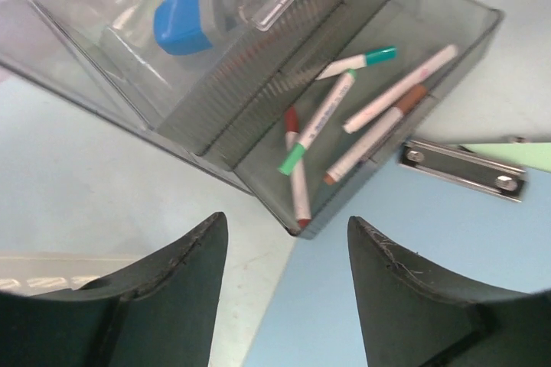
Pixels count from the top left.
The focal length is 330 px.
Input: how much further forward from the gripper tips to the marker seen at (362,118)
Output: 15.9 cm
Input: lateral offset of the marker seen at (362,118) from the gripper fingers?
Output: right 7.0 cm
